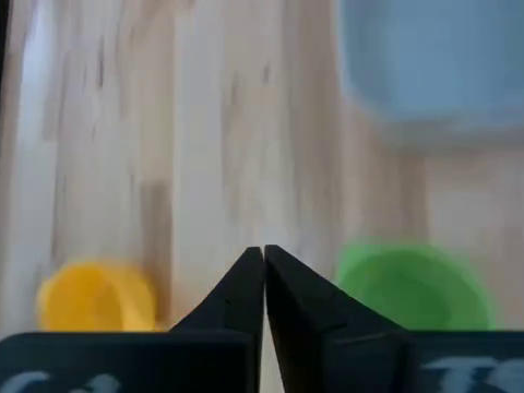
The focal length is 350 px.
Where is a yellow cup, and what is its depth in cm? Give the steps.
Location: (97, 298)
Opposite edges: (38, 295), (154, 295)
Span in pixels = 154 - 38 = 116 px
Actual span ~ 8.2 cm
Depth = focal length * actual span / span in pixels = 350 * 8.2 / 116 = 24.7 cm
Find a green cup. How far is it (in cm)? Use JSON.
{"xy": [419, 288], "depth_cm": 20.0}
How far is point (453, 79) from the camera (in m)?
0.208
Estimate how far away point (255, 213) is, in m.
0.247
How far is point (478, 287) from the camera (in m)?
0.189
